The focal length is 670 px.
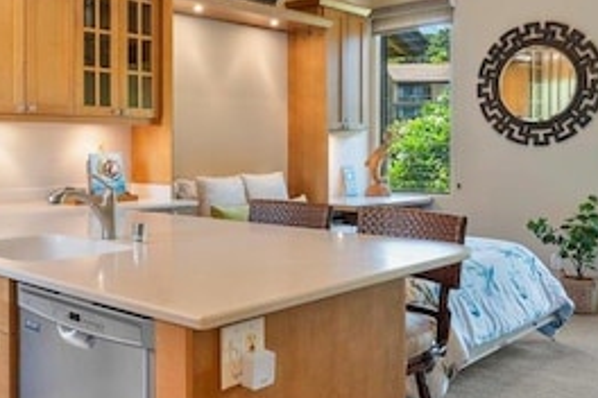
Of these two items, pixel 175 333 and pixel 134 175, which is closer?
pixel 175 333

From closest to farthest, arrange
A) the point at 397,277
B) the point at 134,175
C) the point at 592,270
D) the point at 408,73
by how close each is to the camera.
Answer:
1. the point at 397,277
2. the point at 134,175
3. the point at 592,270
4. the point at 408,73

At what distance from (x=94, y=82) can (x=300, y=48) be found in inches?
97.5

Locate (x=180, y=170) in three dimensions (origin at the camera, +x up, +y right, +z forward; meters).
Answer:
(0.22, -0.90, 4.90)

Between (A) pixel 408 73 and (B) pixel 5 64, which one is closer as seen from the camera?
(B) pixel 5 64

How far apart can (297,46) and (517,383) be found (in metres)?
3.34

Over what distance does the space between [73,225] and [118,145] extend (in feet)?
5.76

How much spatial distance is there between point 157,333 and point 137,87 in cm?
296

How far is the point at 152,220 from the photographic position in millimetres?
2868

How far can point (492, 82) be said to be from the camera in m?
5.89

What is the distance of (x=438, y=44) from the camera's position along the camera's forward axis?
631cm

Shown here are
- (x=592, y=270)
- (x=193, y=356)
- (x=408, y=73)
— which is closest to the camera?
(x=193, y=356)

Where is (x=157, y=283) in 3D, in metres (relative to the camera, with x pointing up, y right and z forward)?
(-0.19, -0.33, 1.50)

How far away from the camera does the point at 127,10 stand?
13.0 ft

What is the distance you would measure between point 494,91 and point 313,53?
62.1 inches

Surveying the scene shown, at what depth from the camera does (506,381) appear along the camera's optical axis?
148 inches

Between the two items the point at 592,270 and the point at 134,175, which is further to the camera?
the point at 592,270

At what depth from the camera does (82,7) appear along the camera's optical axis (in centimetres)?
365

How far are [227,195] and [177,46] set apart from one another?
118 centimetres

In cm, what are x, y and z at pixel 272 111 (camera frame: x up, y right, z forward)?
(77, -25, 578)

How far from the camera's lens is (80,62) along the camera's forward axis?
3.66 metres

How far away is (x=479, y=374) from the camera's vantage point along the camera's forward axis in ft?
12.6

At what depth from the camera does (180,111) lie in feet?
16.1
